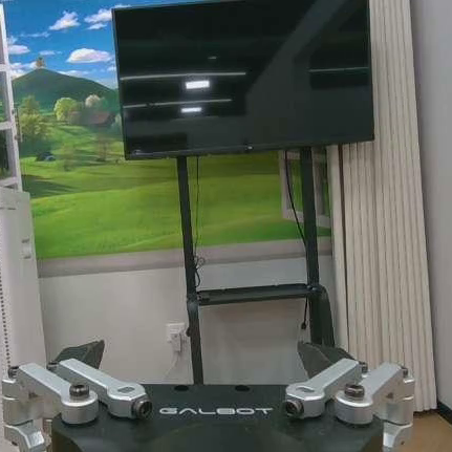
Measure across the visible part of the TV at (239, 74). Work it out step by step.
Physical span ≈ 95.9 cm
Edge pixels: (119, 83), (370, 66)
Span in the image = √((370 - 119)² + (83 - 66)²) = 252 px
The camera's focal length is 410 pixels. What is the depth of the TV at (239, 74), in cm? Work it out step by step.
Distance from the camera = focal length × physical span / span in the image = 410 × 95.9 / 252 = 156.0 cm
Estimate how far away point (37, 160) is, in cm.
186.6
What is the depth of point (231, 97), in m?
1.56
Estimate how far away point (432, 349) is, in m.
1.71
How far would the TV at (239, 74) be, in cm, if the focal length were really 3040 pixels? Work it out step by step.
Distance from the camera = focal length × physical span / span in the image = 3040 × 95.9 / 252 = 1156.9 cm
